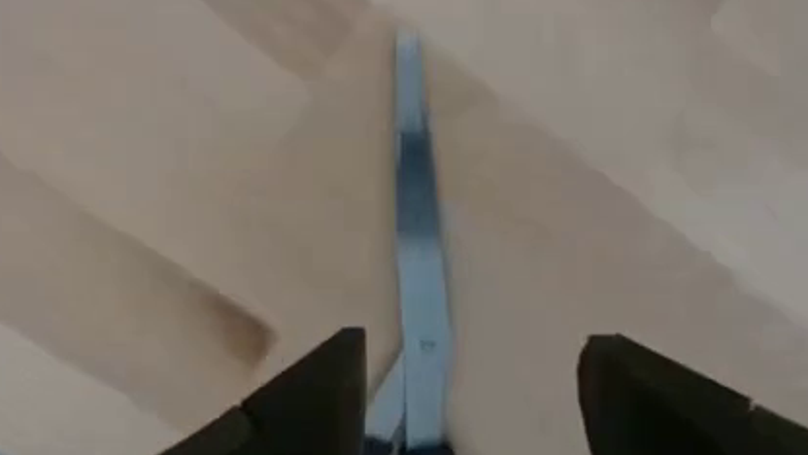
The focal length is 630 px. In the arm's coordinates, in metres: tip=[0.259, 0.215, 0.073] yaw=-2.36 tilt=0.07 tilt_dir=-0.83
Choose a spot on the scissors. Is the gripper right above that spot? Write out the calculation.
Scissors: pixel (408, 403)
Where the gripper would land: (445, 228)
Error right in the image: about -0.010 m
Error up in the image: about -0.057 m
Image right, in the arm's axes = (cos(yaw), sin(yaw)) = (cos(-2.36), sin(-2.36)) = (-0.710, -0.704)
Image up, in the arm's axes = (-sin(yaw), cos(yaw)) = (0.704, -0.710)
Move = error right * image right + error up * image up = -0.010 * (-0.710, -0.704) + (-0.057) * (0.704, -0.710) = (-0.033, 0.048) m
Target = tip + move = (0.259, 0.215) + (-0.033, 0.048) = (0.226, 0.263) m
Distance to move = sqrt((-0.033)^2 + 0.048^2) = 0.058 m
Lined up (within 0.02 m)? 0.058 >= 0.02, so no
